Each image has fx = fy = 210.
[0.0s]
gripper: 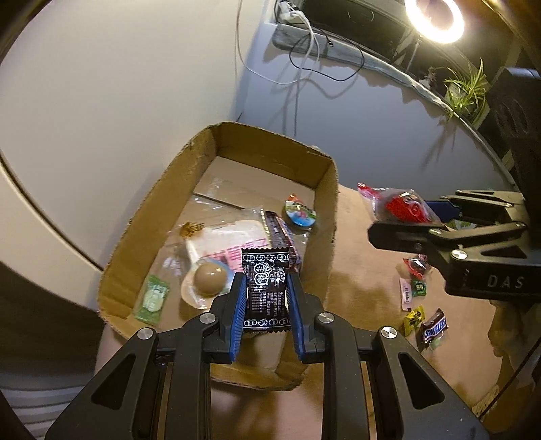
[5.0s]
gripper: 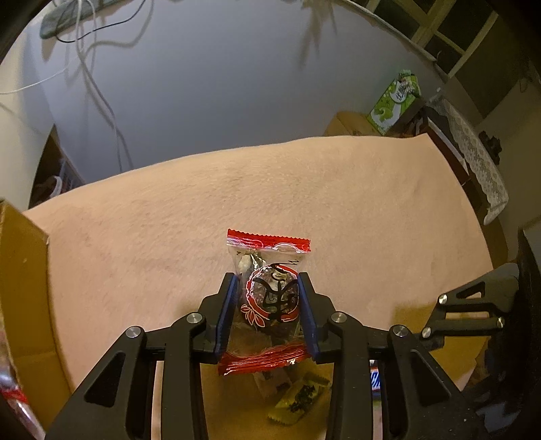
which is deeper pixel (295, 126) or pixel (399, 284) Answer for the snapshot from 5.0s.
pixel (295, 126)
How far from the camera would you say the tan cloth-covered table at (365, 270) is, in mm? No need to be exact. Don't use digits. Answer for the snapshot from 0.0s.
two hundred forty-five millimetres
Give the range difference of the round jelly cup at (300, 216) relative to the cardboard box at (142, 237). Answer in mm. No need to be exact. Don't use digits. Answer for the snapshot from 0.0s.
sixty-seven millimetres
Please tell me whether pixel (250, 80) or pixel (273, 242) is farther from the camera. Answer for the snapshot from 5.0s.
pixel (250, 80)
